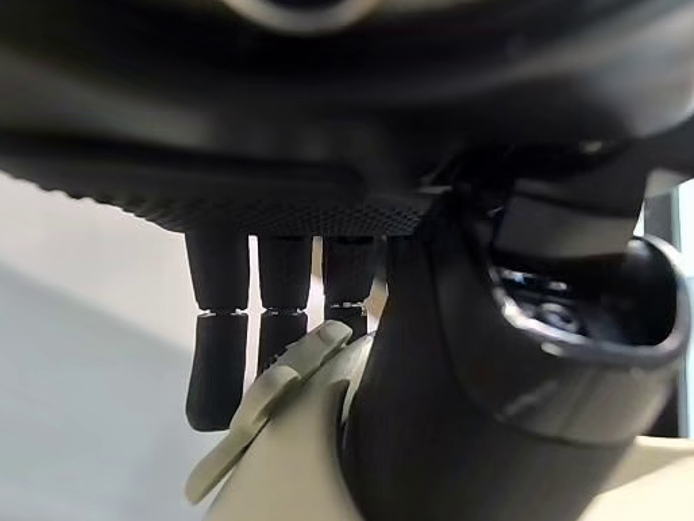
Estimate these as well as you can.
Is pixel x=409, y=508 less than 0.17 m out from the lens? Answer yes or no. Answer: yes
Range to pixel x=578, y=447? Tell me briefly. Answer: Approximately 0.063 m.
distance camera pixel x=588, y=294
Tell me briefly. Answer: About 0.068 m.
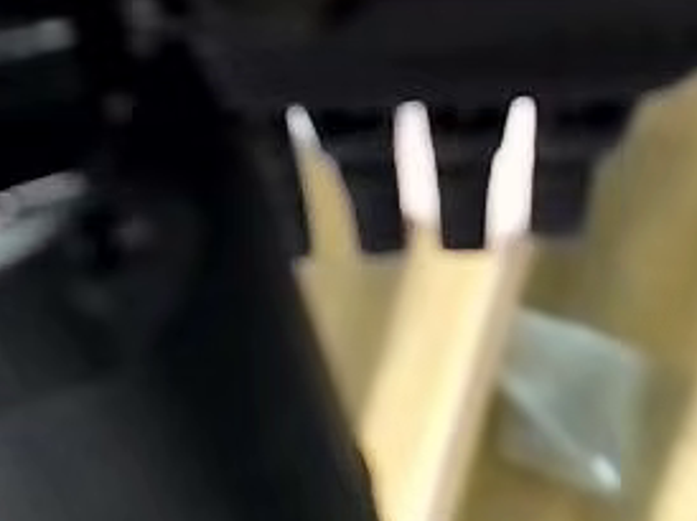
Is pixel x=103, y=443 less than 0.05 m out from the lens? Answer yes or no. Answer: no
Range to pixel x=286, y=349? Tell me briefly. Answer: Approximately 0.077 m.
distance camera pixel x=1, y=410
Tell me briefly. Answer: About 0.064 m.
